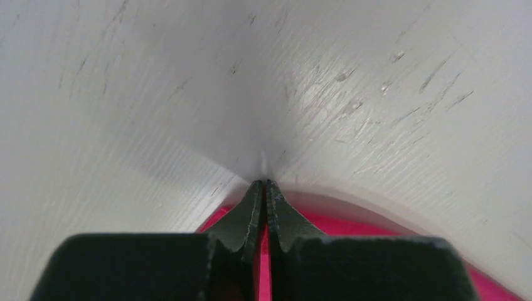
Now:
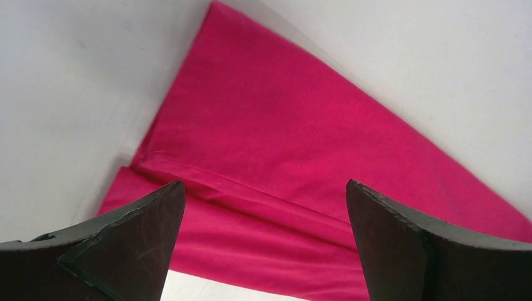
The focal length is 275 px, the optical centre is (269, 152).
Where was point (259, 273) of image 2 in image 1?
out of view
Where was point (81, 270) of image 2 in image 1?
on the gripper
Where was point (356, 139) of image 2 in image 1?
out of view
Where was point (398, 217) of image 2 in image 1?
on the gripper
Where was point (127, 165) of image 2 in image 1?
out of view
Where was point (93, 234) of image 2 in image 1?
on the gripper
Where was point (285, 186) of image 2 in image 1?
out of view
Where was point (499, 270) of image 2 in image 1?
on the gripper
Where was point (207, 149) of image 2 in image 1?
out of view
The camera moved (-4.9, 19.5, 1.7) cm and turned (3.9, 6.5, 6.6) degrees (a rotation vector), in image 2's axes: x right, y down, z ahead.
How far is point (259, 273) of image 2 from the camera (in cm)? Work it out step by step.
In image 1: out of view, so can't triangulate
Estimated depth ≈ 28.8 cm
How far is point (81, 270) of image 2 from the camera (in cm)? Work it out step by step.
In image 1: it moves with the camera, so can't triangulate
Estimated depth ≈ 6.7 cm
